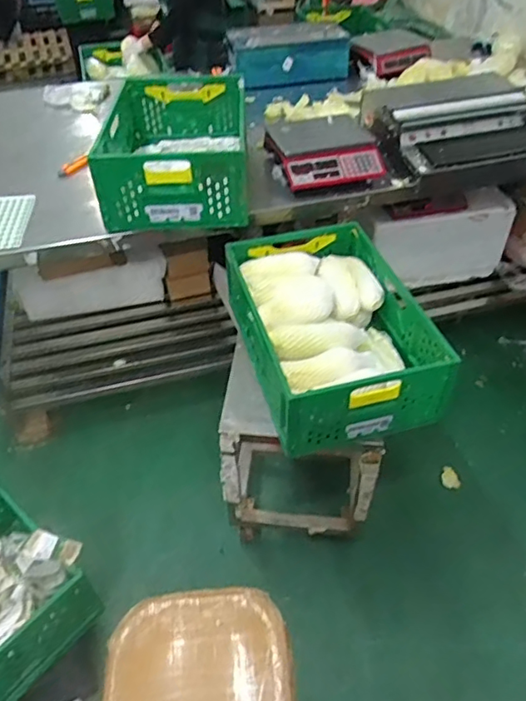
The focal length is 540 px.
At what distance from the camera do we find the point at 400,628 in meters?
1.463

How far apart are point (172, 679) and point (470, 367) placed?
141.9 cm

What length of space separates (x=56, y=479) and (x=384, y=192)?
1.509 m

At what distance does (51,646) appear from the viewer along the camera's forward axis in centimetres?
122.9

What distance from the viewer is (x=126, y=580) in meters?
1.718

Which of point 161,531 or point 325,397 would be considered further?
point 161,531

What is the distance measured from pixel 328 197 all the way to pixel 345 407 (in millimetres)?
691

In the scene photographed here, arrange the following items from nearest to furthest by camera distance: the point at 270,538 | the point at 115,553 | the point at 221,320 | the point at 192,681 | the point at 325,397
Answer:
the point at 192,681 < the point at 325,397 < the point at 270,538 < the point at 115,553 < the point at 221,320

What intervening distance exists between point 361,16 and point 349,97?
3.104 ft

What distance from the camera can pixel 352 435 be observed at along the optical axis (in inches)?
47.74

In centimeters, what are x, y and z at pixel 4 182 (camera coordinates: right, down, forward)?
(-83.4, -54.1, 175.5)

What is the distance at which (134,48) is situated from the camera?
246.0 centimetres

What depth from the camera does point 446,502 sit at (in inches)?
65.60

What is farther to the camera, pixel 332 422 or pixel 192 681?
pixel 332 422

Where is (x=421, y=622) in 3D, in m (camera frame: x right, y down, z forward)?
(0.429, 0.736, 1.474)

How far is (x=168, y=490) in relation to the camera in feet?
6.444

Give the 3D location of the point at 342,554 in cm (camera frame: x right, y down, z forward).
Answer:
(22.6, 57.8, 154.6)

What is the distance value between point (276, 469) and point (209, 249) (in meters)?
0.852

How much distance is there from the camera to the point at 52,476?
6.570 ft

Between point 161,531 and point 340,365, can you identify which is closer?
point 340,365

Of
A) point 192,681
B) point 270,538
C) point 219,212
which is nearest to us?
point 192,681

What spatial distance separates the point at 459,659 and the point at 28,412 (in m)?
1.544

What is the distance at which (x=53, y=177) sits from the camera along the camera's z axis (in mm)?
1766
